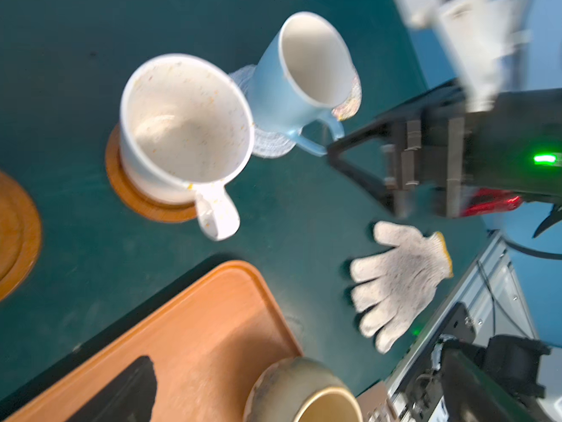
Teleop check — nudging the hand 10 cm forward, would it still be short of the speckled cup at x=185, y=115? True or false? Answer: True
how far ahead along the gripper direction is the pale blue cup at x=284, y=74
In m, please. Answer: 0.197 m
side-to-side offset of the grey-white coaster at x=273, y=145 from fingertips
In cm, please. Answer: Left: 2.5 cm
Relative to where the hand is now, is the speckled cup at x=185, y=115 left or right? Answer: Left
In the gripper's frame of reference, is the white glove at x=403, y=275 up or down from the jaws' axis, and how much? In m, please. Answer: Down: 0.203 m
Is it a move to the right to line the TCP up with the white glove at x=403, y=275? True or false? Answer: True
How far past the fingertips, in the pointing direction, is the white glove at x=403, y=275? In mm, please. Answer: 275 mm
